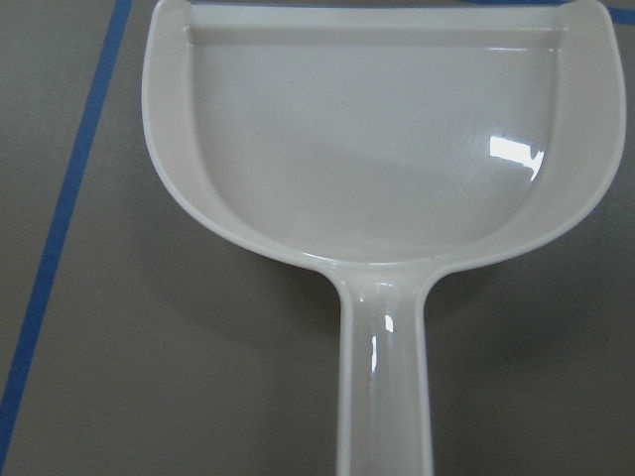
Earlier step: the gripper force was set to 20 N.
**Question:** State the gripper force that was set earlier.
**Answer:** 20 N

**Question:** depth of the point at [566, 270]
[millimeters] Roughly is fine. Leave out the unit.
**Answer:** 236

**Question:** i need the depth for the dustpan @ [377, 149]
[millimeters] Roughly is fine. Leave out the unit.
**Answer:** 250

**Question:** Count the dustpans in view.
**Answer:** One

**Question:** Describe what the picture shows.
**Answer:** A glossy, pale dustpan with its handle pointing toward the bottom of the view lies on a grey surface marked with blue lines.

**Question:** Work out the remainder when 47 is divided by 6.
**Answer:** 5

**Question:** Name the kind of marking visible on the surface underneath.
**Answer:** Blue lines

